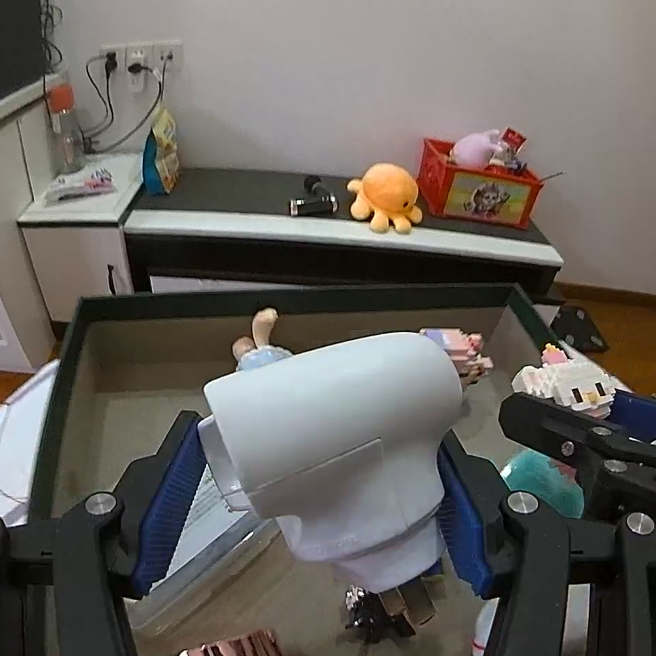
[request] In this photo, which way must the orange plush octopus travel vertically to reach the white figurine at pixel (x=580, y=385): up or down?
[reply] down
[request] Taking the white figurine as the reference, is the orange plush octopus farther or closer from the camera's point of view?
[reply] farther
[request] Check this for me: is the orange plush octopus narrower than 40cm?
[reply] Yes
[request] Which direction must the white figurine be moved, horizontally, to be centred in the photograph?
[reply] left
